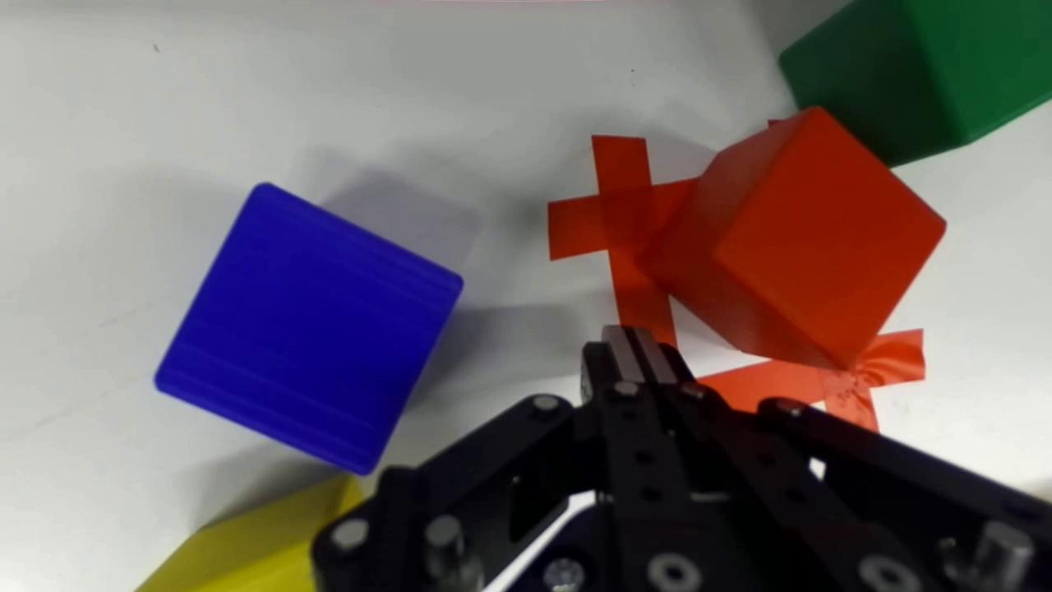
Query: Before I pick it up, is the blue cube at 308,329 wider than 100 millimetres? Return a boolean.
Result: false
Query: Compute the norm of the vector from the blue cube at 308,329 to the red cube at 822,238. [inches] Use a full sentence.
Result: A straight line from the blue cube at 308,329 to the red cube at 822,238 would be 4.8 inches long.
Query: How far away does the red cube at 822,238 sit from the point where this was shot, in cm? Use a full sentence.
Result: The camera is separated from the red cube at 822,238 by 13.7 centimetres.
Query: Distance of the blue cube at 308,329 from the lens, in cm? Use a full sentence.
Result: From the lens, the blue cube at 308,329 is about 12.1 centimetres away.
